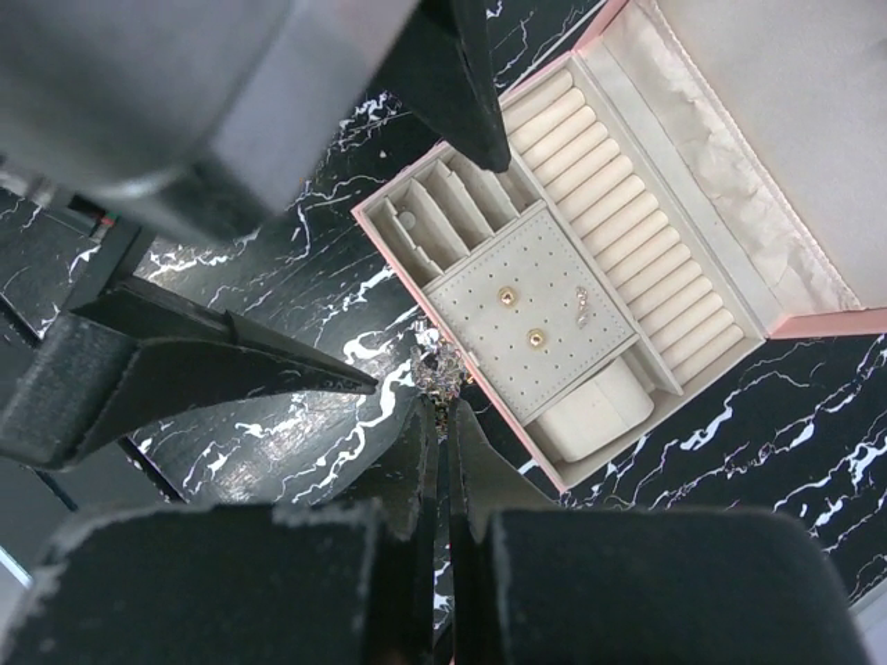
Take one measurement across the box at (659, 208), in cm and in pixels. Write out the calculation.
Physical span ≈ 21.5 cm
Endpoints: (436, 322), (780, 148)
Span in the image = sqrt((780 - 436)^2 + (322 - 148)^2) = 386 px
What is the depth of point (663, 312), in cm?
36.4
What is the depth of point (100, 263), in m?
0.114
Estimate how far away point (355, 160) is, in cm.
41.1
